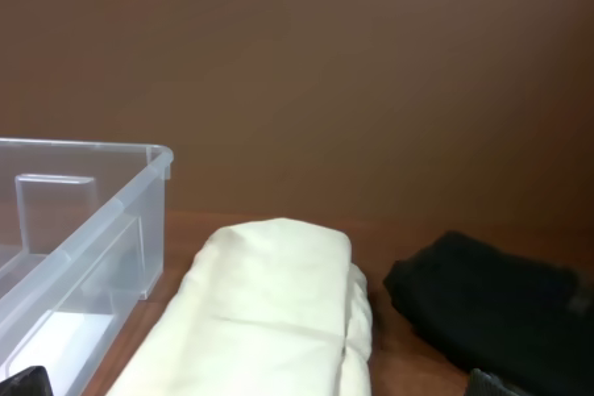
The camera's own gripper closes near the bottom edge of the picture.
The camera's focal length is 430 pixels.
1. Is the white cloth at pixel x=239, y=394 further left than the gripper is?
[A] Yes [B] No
A
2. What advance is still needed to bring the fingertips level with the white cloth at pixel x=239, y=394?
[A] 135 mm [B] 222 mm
A
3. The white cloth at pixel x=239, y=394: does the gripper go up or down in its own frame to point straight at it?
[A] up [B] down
B
